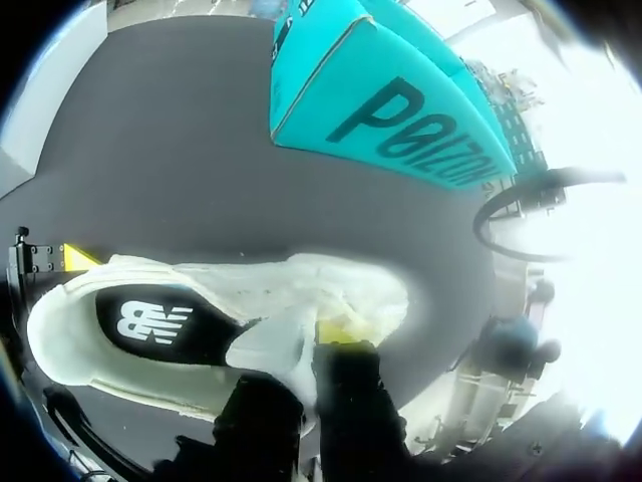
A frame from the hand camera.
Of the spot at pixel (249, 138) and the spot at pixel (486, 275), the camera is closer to the spot at pixel (249, 138).
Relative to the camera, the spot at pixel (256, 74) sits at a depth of one hundred ninety-six millimetres.
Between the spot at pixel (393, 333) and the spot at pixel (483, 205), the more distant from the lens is the spot at pixel (483, 205).
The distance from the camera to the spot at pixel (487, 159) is two hundred ten millimetres.
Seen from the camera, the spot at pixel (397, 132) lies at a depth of one hundred seventy-eight millimetres.
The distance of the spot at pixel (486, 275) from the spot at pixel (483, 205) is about two hundred nine millimetres.
